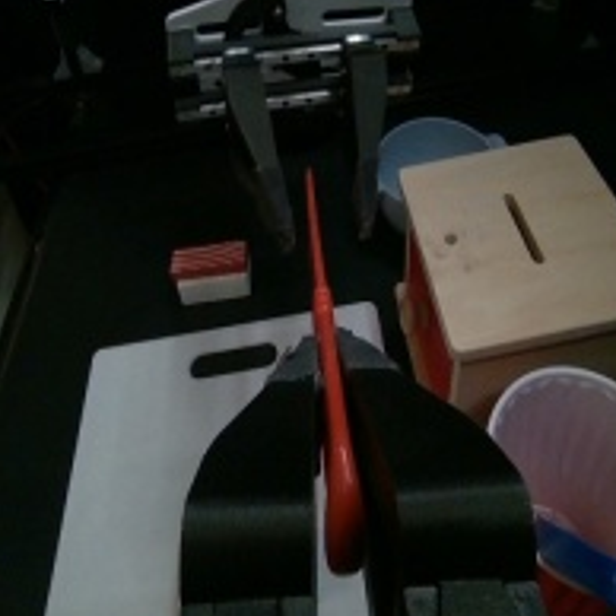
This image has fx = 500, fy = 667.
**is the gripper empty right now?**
No, it's holding a thin red object.

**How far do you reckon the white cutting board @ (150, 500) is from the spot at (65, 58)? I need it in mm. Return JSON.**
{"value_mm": 534}

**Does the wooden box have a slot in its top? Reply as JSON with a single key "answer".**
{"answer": "yes"}

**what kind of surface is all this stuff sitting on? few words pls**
A dark, black tabletop

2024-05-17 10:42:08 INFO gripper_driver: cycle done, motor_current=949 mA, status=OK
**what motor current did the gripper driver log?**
The logged motor current was 949 mA.

